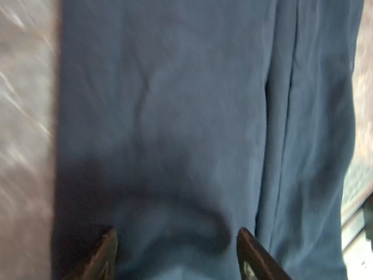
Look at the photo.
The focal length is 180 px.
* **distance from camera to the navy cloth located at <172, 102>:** 97 millimeters
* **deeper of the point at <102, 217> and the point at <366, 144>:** The point at <366, 144>
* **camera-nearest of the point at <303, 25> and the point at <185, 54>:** The point at <185, 54>
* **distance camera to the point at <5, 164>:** 74 millimeters
